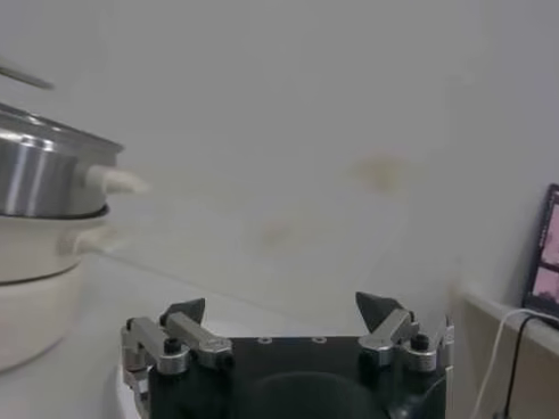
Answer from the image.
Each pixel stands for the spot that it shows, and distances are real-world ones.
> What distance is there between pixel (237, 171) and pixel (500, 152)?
49.1 centimetres
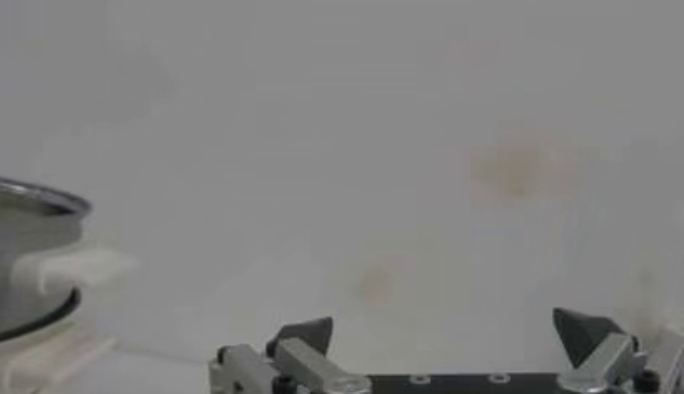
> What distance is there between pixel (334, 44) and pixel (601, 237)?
41.8 centimetres
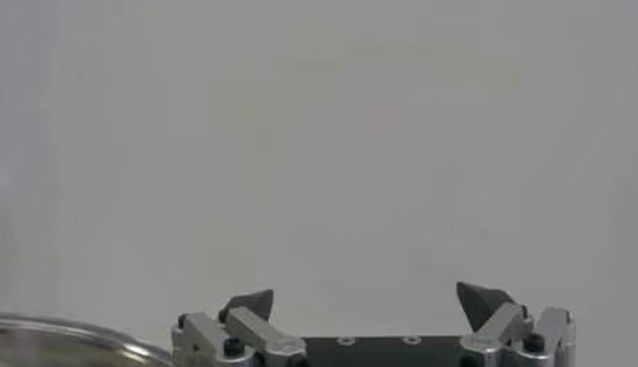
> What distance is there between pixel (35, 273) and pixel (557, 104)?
85.0 centimetres
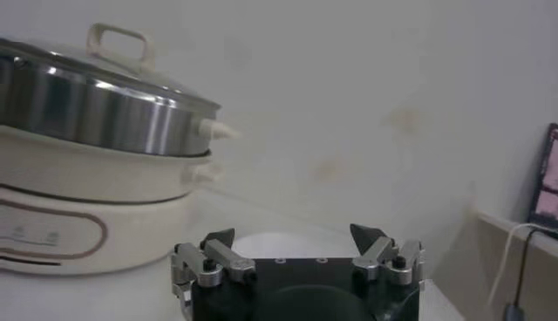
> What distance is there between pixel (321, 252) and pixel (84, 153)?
43.3 centimetres
